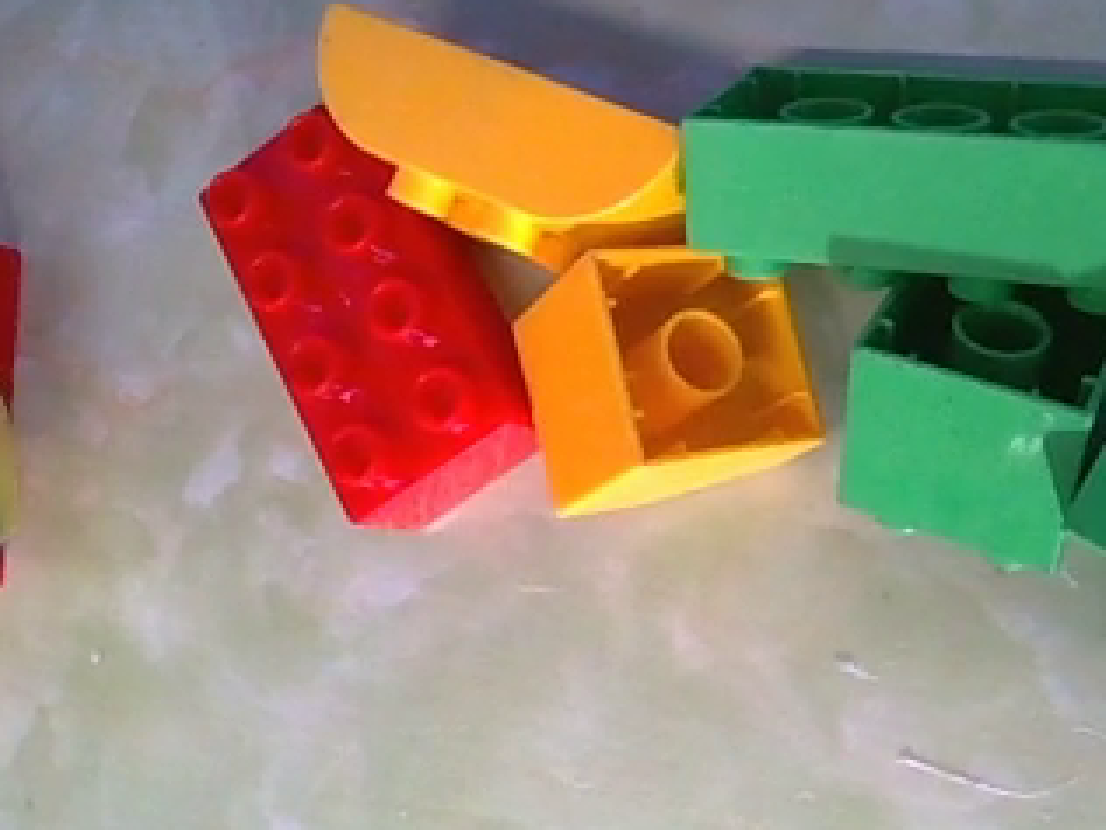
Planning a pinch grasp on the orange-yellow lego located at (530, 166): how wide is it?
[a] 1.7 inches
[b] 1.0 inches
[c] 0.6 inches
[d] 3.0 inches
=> [b]
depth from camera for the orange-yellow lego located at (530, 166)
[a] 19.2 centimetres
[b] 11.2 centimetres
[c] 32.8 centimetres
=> [a]
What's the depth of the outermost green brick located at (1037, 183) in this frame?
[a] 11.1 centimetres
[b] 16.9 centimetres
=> [b]
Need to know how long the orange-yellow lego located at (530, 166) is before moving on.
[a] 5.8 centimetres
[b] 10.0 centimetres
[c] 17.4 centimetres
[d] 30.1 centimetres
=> [a]
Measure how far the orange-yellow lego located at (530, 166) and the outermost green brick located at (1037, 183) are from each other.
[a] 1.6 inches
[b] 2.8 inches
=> [b]
